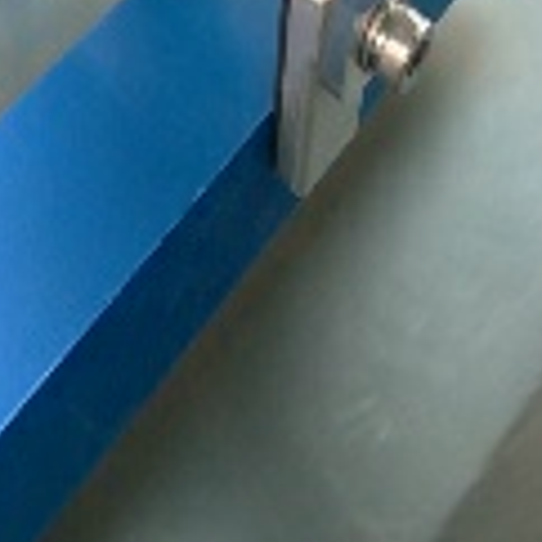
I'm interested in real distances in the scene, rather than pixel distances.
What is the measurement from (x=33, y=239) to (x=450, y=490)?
0.338 feet

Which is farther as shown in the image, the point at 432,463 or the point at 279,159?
the point at 432,463

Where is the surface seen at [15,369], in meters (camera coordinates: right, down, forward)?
(-0.040, 0.012, 0.106)

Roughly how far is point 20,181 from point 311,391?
0.083 metres

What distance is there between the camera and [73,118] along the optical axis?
0.125m

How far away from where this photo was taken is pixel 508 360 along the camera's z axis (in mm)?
179

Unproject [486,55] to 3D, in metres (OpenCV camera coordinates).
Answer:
(0.066, -0.050, 0.221)

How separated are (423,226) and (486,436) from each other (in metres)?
0.046

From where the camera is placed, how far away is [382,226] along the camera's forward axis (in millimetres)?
194

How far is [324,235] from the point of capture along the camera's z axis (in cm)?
19.2

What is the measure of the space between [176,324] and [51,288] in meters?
0.030

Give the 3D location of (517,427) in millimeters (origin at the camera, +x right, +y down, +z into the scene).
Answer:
(53, 25, 160)

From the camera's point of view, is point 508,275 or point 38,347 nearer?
point 38,347

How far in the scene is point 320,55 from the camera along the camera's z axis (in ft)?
0.366

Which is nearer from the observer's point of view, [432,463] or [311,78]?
[311,78]

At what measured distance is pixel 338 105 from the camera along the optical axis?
0.408 feet

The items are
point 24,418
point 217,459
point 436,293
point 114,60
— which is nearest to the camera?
point 24,418

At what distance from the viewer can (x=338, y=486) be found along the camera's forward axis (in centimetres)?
16.4

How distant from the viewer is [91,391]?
0.119 metres

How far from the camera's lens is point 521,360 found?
0.180 meters

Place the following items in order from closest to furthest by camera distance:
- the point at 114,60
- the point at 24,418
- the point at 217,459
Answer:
the point at 24,418, the point at 114,60, the point at 217,459

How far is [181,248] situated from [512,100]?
0.131 m

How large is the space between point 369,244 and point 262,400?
0.148 feet
